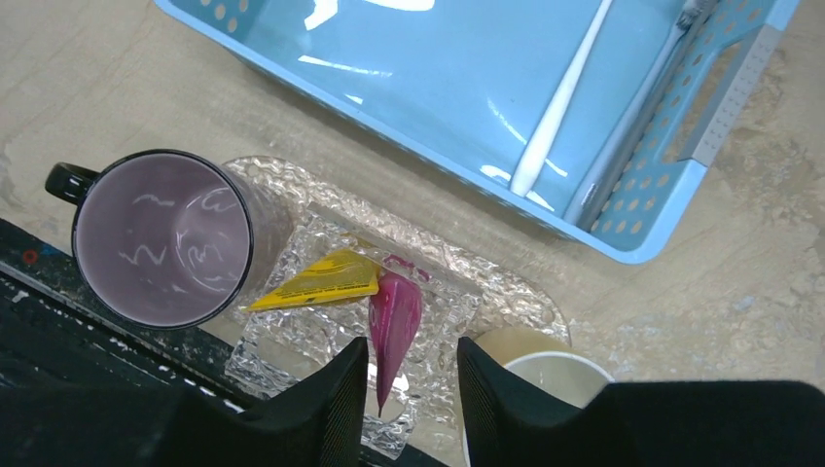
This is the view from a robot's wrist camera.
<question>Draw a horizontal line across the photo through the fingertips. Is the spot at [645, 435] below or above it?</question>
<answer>below</answer>
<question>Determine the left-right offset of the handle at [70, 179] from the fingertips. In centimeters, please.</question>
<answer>left 17.5 cm</answer>
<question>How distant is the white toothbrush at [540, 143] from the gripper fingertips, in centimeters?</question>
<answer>19.3 cm</answer>
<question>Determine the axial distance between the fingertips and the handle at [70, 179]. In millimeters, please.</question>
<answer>96 mm</answer>
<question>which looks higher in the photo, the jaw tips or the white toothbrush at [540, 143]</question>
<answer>the white toothbrush at [540, 143]</answer>
